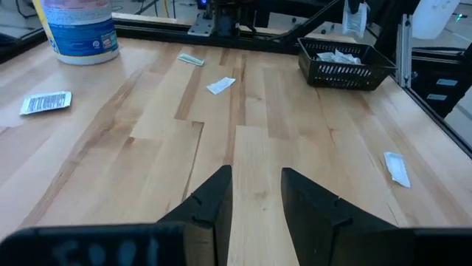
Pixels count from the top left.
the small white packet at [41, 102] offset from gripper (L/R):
28.1 cm left
